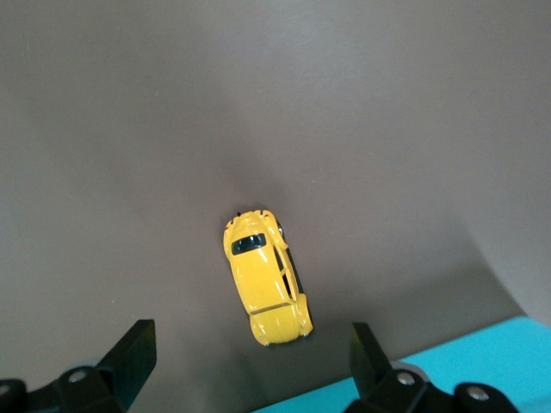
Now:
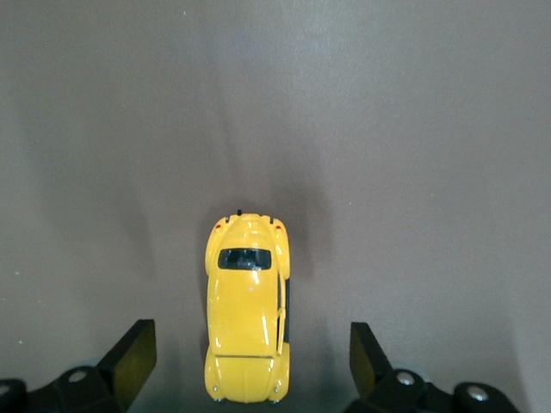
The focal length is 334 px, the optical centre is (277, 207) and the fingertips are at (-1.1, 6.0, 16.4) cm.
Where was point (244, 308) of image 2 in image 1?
[259, 277]
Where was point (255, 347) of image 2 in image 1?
[275, 300]
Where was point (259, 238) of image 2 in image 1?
[255, 227]
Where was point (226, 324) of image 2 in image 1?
[251, 291]
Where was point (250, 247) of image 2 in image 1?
[250, 235]
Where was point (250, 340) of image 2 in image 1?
[271, 297]
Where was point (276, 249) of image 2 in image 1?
[269, 230]
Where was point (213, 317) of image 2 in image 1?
[241, 288]
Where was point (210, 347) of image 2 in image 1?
[247, 309]
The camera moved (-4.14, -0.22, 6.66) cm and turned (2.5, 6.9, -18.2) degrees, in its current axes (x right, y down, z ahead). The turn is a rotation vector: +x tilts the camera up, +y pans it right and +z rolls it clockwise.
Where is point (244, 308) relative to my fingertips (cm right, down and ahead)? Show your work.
Match in image 1: (259, 277)
Lens distortion: small
With the camera's turn undone = (259, 277) rotated by (-2.5, -6.9, 18.2) degrees = (194, 278)
Parallax in x = 194 - 244 = -50 px
Pixels from centre = 194 - 277 = -83 px
Depth = (focal length · move right - pixels from centre · move ahead) / parallax = (334 · (-4.14) - (-83) · 6.66) / (-50) = (-1382.76 - (-552.78)) / (-50) = -829.98 / (-50) = 16.6 cm
Right of the camera = (x - centre x) · depth / focal length = (244 - 277) · 16.6 / 334 = -1.6 cm
Down from the camera = (y - centre y) · depth / focal length = (308 - 207) · 16.6 / 334 = 5.0 cm
Offset = (right, down, depth) - fingertips = (-1.6, 5.0, 16.6) - (-1.1, 6.0, 16.4) = (-0.5, -1.0, 0.2) cm
Is that point where the fingertips would close? yes
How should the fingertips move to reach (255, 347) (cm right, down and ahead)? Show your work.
Match in image 1: (275, 300)
Lens distortion: small
With the camera's turn undone = (275, 300) rotated by (-2.5, -6.9, 18.2) degrees = (203, 305)
Parallax in x = 203 - 255 = -52 px
Pixels from centre = 203 - 277 = -74 px
Depth = (focal length · move right - pixels from centre · move ahead) / parallax = (334 · (-4.14) - (-74) · 6.66) / (-52) = (-1382.76 - (-492.84)) / (-52) = -889.92 / (-52) = 17.1 cm
Right of the camera = (x - centre x) · depth / focal length = (255 - 277) · 17.1 / 334 = -1.1 cm
Down from the camera = (y - centre y) · depth / focal length = (347 - 207) · 17.1 / 334 = 7.2 cm
Offset = (right, down, depth) - fingertips = (-1.1, 7.2, 17.1) - (-1.1, 6.0, 16.4) = (0.0, 1.2, 0.7) cm
Is that point where the fingertips would close? maybe
